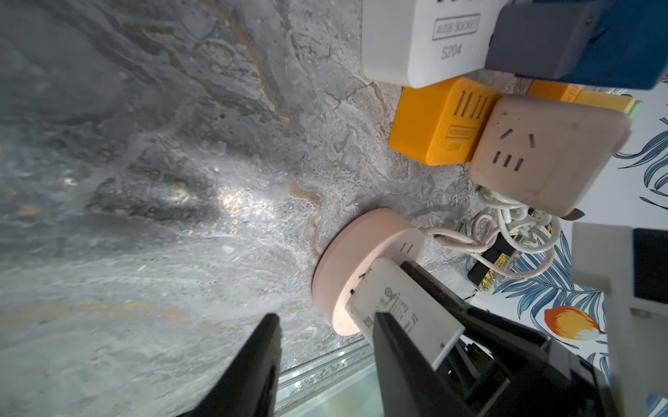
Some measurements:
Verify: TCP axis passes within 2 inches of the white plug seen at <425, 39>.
no
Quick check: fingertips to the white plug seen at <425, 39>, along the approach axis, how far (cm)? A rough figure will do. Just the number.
5
